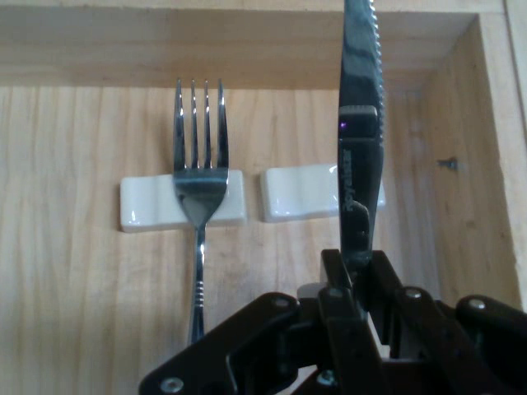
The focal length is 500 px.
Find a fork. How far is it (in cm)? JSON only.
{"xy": [200, 187], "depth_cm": 30.6}
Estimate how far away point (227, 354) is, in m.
0.112
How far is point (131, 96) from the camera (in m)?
0.343
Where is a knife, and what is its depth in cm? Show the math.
Pixel: (361, 94)
Edge pixels: (338, 139), (382, 139)
Size in the image = 382 - 338 = 44 px
Actual size ≈ 1.4 cm
Distance from the camera = focal length × actual size / size in the image = 500 × 1.4 / 44 = 15.9 cm
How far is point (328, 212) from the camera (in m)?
0.322
